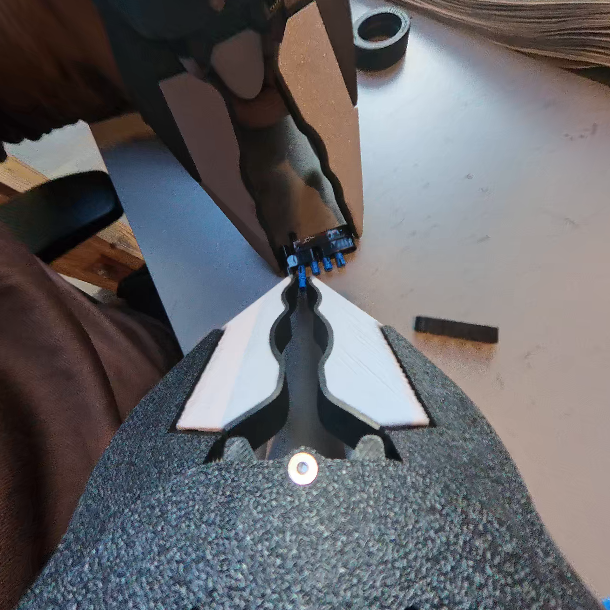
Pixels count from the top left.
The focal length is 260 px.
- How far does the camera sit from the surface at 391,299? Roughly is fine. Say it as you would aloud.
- fifteen centimetres
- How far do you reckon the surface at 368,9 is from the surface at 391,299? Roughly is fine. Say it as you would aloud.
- twenty-five centimetres
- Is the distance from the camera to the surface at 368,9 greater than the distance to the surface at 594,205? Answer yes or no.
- yes
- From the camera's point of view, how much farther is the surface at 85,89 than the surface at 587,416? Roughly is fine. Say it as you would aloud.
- eight centimetres
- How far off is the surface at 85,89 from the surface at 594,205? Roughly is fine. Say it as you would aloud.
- thirty-five centimetres
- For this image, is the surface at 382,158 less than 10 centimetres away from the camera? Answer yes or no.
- no
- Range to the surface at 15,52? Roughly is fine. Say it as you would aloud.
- seventeen centimetres
